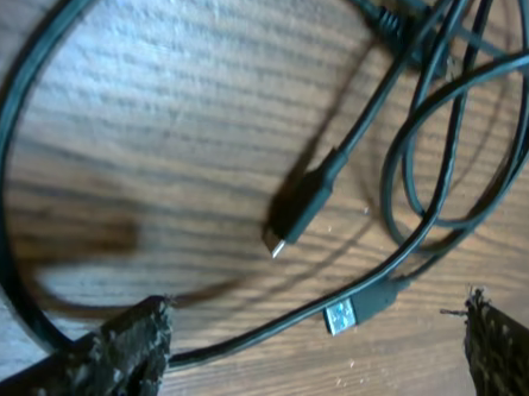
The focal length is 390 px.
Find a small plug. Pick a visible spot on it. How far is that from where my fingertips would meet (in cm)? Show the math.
Where the fingertips would meet: at (319, 319), depth ≈ 9.5 cm
Small plug: at (291, 218), depth ≈ 12.9 cm
Ahead = object depth − fingertip depth = 12.9 − 9.5 = 3.4 cm
Right of the fingertips ≈ -0.9 cm
Down from the fingertips ≈ -2.2 cm
Distance = √(ahead² + right² + down²) = √(3.4² + (-0.9)² + (-2.2)²) = 4.1 cm
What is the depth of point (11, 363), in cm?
9.7
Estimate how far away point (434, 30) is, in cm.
14.2
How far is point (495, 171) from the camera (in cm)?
22.3
